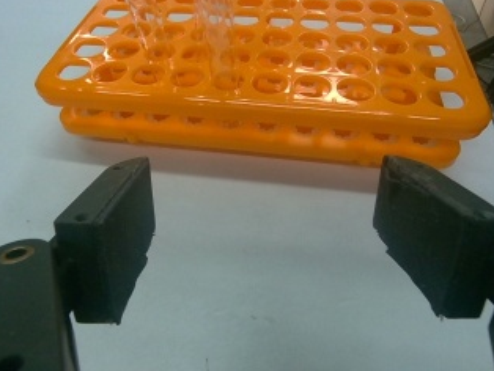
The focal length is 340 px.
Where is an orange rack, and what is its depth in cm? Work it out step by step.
Location: (348, 88)
Endpoints: (47, 66), (479, 86)
Span in the image = sqrt((479 - 47)^2 + (86 - 66)^2) = 432 px
Real span: about 23.9 cm
Distance from the camera = focal length * real span / span in the image = 340 * 23.9 / 432 = 18.8 cm
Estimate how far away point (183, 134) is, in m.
0.200
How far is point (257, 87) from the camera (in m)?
0.186
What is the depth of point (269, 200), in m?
0.196
